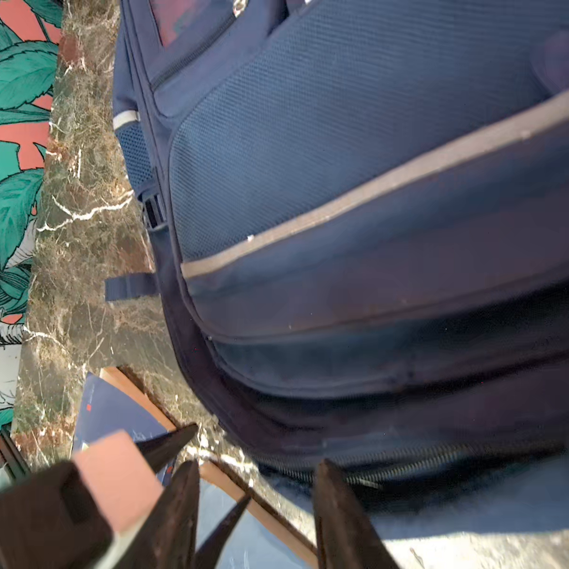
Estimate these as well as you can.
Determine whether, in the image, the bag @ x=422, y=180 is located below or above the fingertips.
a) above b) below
a)

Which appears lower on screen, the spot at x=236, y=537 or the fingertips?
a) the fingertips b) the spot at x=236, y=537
b)

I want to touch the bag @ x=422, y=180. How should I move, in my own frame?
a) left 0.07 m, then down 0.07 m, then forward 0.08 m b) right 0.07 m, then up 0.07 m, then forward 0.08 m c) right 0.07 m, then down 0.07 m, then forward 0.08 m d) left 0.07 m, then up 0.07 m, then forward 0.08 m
b)

